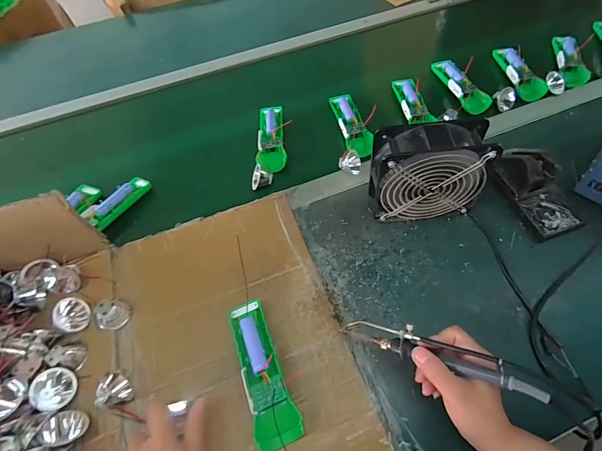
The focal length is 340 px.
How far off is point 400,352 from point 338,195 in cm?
25.3

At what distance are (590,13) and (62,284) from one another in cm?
114.4

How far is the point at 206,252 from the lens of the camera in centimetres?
50.8

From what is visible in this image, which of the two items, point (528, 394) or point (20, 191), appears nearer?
point (528, 394)

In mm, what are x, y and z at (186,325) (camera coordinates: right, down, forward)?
(-148, 130, 463)

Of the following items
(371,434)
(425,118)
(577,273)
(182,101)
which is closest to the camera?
(371,434)

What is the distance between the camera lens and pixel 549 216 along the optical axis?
1.523 feet

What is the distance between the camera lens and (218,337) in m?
0.450

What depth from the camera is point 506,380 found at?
0.308 m

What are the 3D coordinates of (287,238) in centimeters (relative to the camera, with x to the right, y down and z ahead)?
(-1.8, 1.8, 50.8)

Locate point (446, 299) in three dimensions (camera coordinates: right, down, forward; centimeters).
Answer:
(19.1, 9.6, 44.3)

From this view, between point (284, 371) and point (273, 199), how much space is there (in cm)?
25.1

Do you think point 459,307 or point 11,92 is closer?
point 459,307

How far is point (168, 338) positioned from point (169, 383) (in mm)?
55

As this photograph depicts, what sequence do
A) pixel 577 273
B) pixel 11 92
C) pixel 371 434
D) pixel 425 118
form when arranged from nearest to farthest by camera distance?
pixel 371 434
pixel 577 273
pixel 425 118
pixel 11 92

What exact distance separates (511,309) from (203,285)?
0.404 meters

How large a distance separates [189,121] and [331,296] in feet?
2.330

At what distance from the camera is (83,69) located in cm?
107.4

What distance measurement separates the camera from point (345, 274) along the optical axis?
1.565 feet

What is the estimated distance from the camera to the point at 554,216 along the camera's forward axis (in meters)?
0.462

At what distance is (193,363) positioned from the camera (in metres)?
0.438

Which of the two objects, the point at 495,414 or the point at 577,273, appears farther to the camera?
the point at 577,273

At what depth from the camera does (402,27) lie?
861mm
